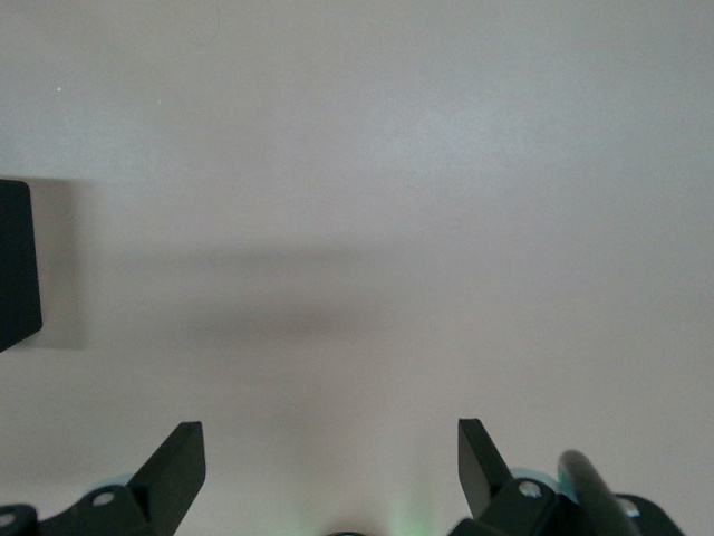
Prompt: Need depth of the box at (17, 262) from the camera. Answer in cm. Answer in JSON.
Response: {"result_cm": 58.7}

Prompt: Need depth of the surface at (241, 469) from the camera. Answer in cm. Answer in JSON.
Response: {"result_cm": 68.9}

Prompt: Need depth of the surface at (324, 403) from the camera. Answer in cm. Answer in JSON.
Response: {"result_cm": 65.8}

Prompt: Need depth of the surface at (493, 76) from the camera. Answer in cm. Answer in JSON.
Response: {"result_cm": 55.4}

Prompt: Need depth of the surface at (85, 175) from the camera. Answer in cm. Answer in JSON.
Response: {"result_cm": 61.0}

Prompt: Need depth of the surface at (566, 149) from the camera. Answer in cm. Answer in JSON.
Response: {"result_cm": 56.7}

